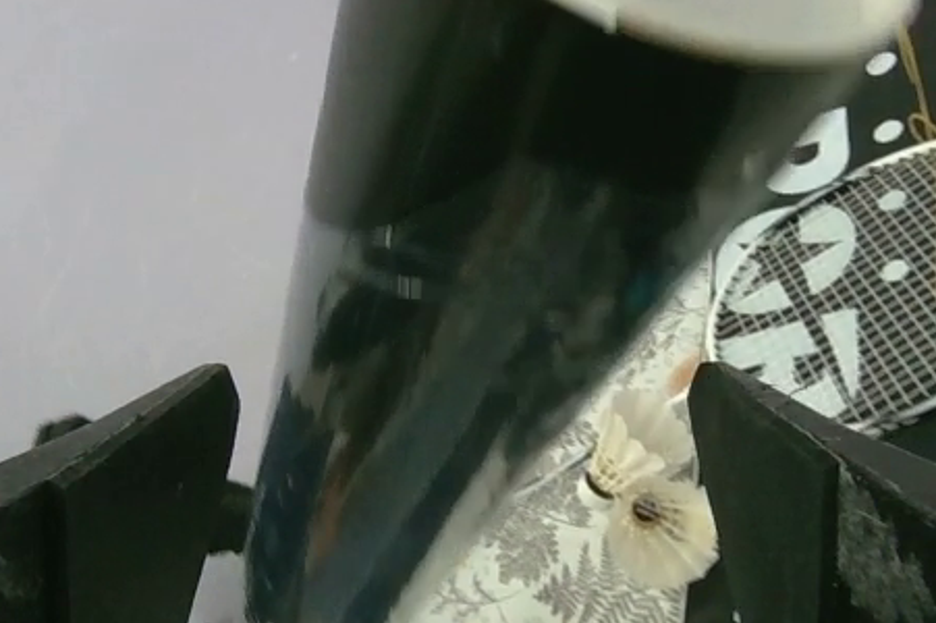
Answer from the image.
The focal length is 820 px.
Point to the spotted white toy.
Not found.

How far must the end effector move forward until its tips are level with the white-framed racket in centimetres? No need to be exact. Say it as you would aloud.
Twenty-four centimetres.

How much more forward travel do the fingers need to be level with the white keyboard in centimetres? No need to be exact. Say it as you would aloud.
Not in frame.

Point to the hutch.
No hutch in view.

